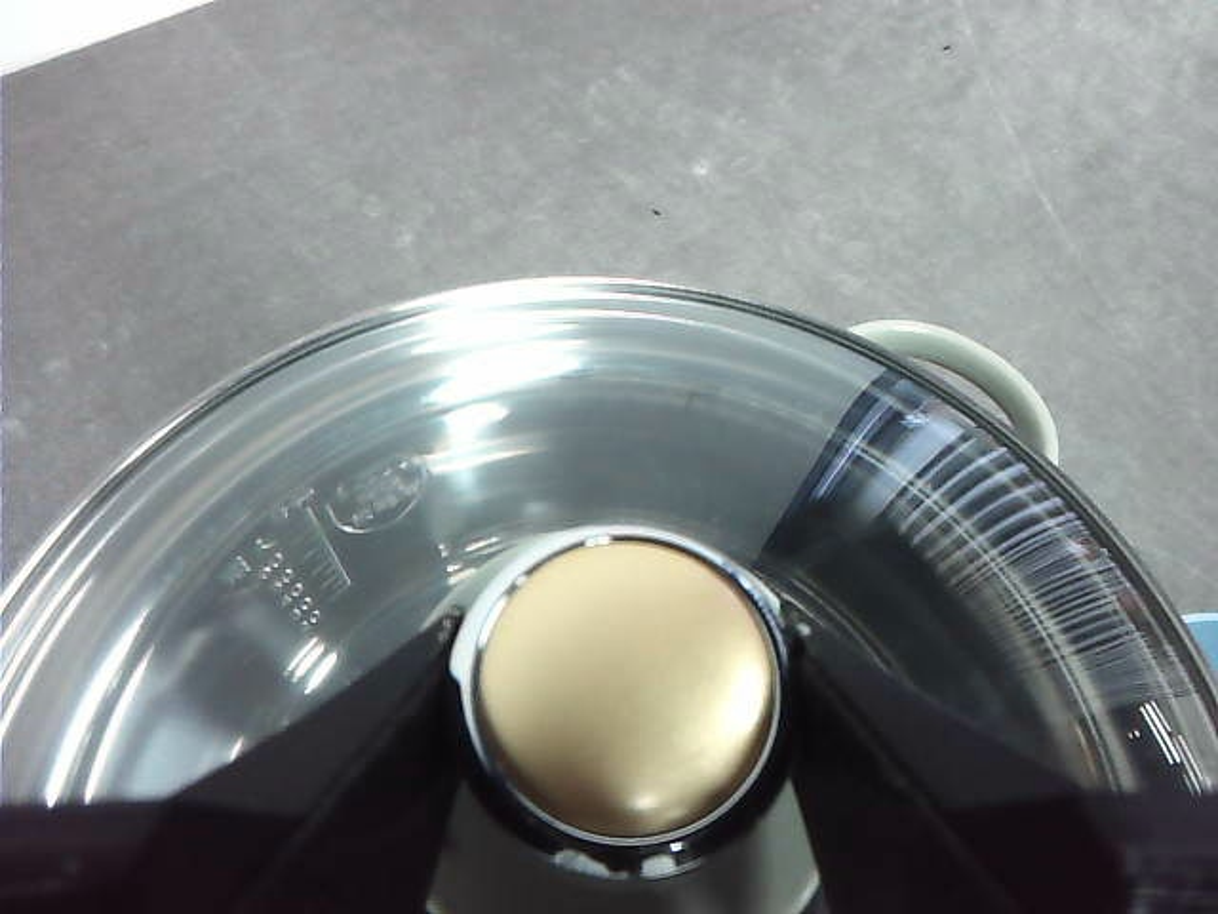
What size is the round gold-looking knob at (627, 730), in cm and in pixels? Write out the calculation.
True span ~ 3.4 cm
Edge pixels: (627, 541), (627, 838)
Span in pixels = 838 - 541 = 297 px
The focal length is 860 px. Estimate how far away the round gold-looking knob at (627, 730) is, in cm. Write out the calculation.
Distance from the camera = focal length * true span / span in pixels = 860 * 3.4 / 297 = 9.8 cm
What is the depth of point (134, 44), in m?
0.49
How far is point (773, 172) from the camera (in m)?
0.45
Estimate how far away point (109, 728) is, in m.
0.17
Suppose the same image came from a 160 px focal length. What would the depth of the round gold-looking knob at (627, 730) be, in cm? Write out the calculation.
Distance from the camera = focal length * true span / span in pixels = 160 * 3.4 / 297 = 1.8 cm
